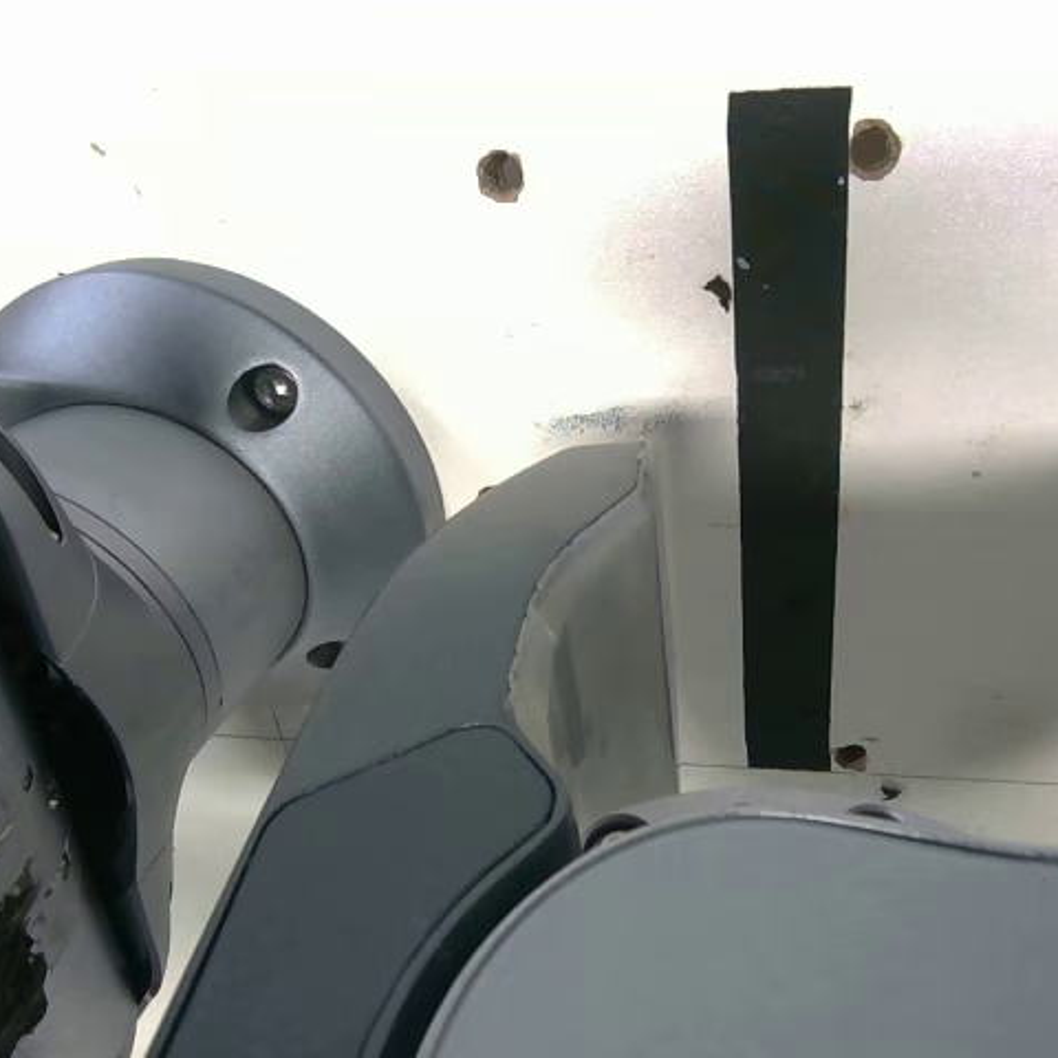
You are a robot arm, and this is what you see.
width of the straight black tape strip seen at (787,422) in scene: 2.0 cm
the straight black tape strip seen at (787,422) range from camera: 16.8 cm
